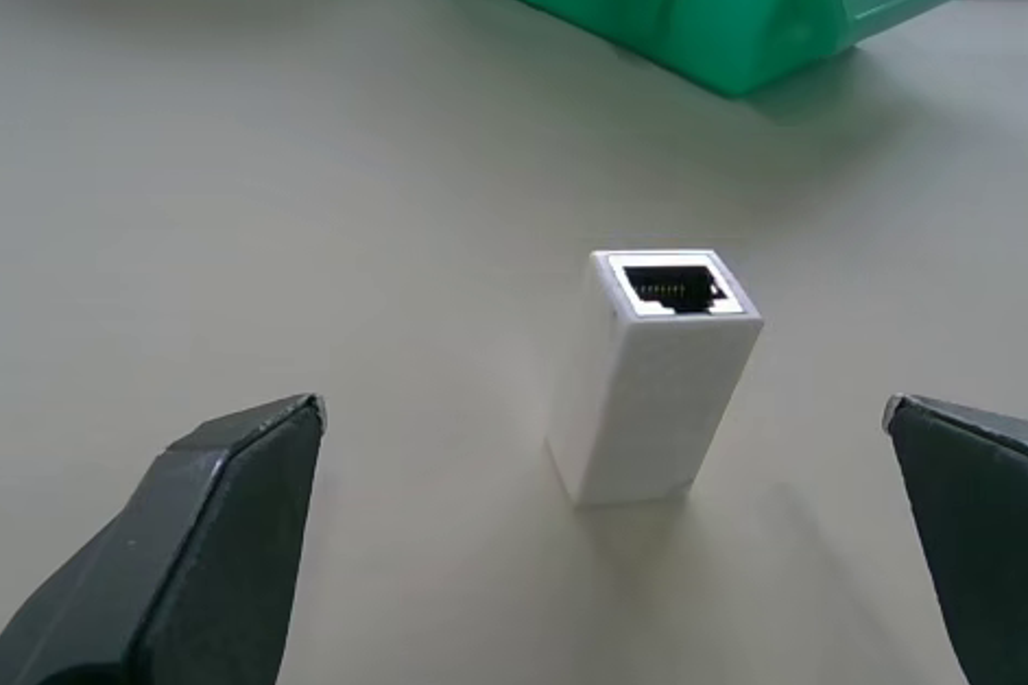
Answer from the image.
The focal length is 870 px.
Q1. In the real world, how wide is the coupler at pixel 653,374?
A1. Around 2.5 centimetres, I'd say.

Q2. What size is the coupler at pixel 653,374 along its longest edge?
A2. I make the coupler at pixel 653,374 about 3.9 centimetres.

Q3. Checking: how far is the coupler at pixel 653,374 from my camera right now?
A3. 11.5 centimetres.

